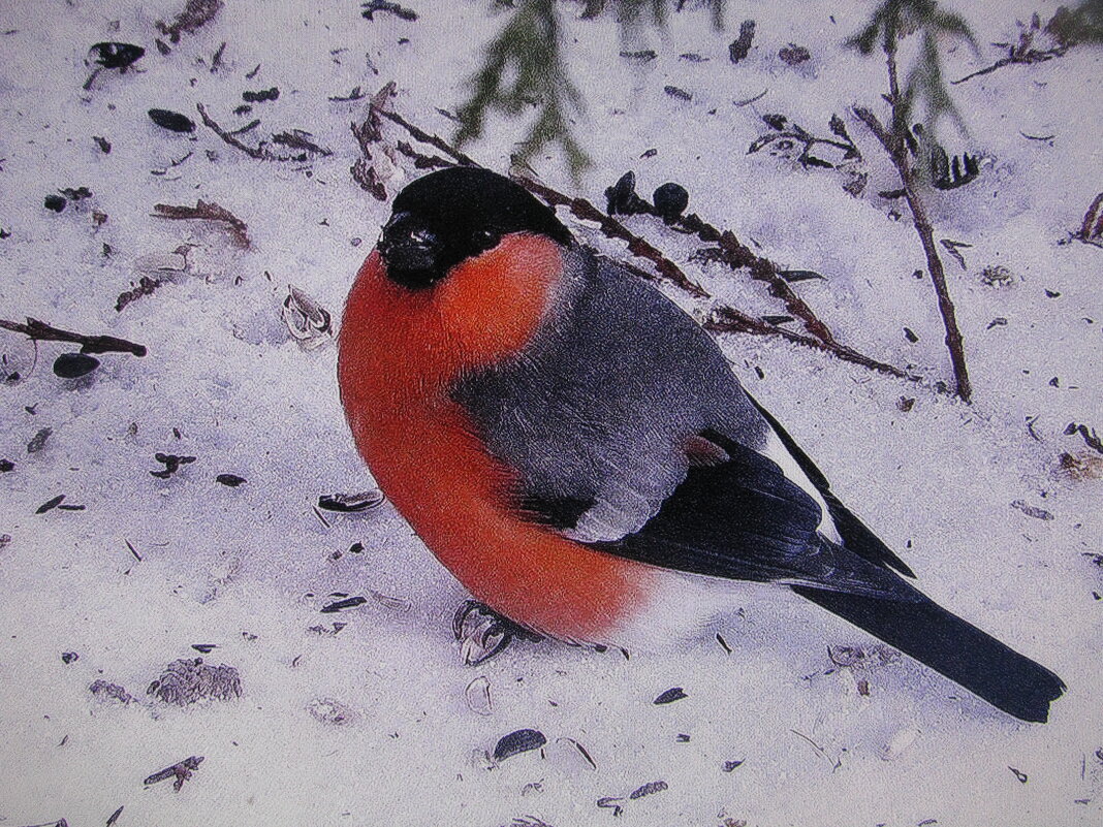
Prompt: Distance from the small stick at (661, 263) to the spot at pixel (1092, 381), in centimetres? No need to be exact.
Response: About 9 cm, straight-line.

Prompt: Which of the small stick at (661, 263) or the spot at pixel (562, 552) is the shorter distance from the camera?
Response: The spot at pixel (562, 552) sits closer.

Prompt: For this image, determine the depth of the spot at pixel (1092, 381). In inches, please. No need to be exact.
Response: Depth: 10 in.

